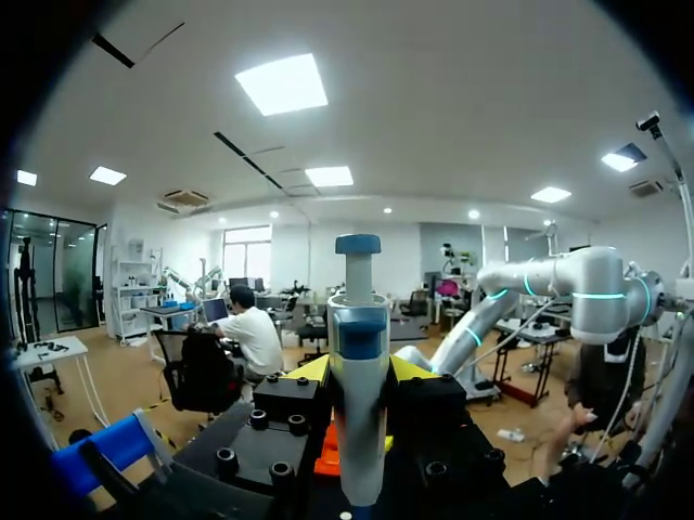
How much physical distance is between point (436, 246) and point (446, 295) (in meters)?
1.26

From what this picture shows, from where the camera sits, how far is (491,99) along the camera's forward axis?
4.026 feet

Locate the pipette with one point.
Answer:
(359, 424)

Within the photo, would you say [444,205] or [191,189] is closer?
[191,189]

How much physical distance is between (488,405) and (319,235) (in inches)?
188.20

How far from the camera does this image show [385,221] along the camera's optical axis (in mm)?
5376

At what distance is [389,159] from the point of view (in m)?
2.59

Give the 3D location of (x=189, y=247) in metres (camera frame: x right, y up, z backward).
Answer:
(-4.222, 0.591, -4.627)

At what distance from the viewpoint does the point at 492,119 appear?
1495 millimetres

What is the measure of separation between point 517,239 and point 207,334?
680.0 centimetres

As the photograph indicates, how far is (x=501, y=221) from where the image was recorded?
15.747 ft

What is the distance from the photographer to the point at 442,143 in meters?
2.10

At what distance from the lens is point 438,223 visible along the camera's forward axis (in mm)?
5379

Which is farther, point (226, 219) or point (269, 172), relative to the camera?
point (226, 219)

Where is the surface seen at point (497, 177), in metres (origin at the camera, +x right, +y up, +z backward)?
(1.995, 1.348, -2.664)

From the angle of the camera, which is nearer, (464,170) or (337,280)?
(464,170)

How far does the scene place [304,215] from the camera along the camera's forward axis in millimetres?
4813

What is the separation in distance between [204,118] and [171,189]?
2079 millimetres
